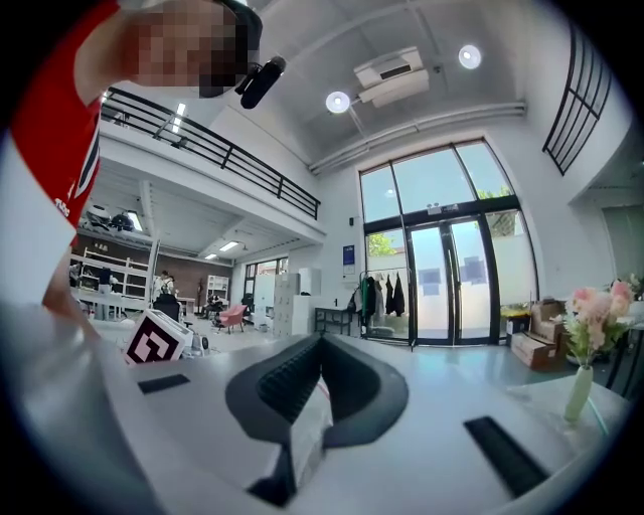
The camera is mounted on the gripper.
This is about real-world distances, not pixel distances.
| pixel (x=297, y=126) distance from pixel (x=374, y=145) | 2.29 m |
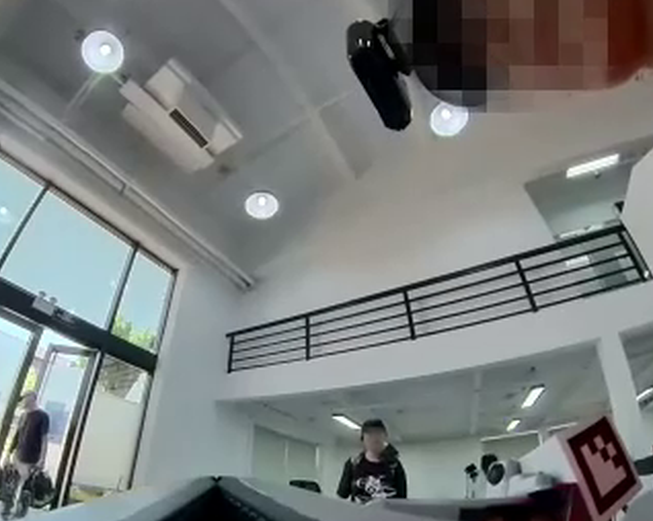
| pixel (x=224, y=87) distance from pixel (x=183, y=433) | 5.26 m |
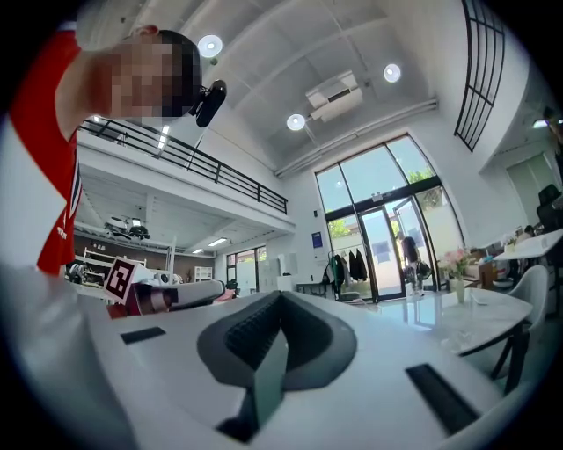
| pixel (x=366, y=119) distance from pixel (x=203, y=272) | 9.29 m |
